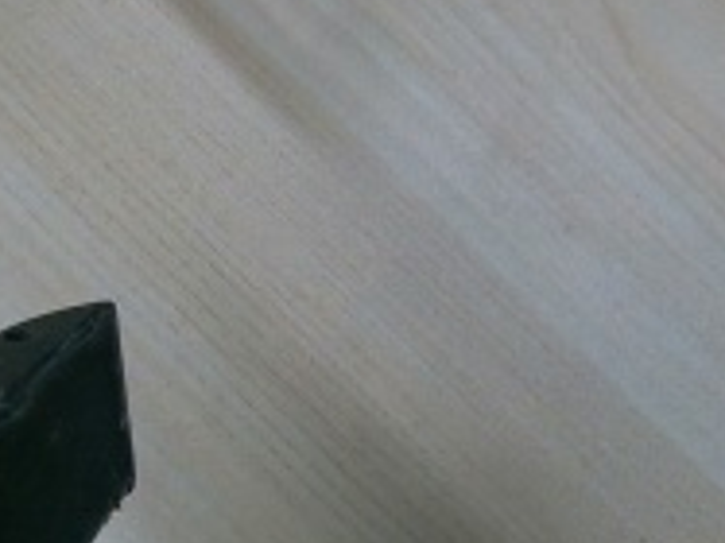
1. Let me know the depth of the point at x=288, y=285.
Approximately 15.0 centimetres
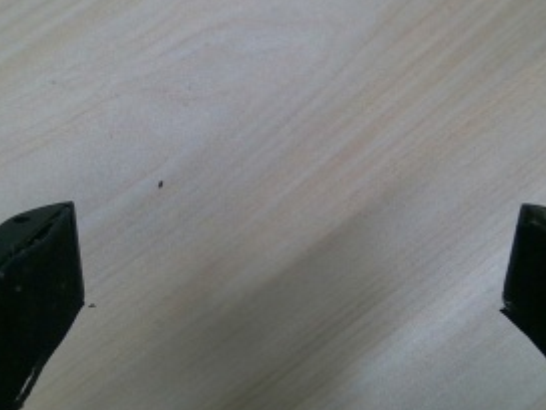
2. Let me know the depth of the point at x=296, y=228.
Approximately 13.8 centimetres
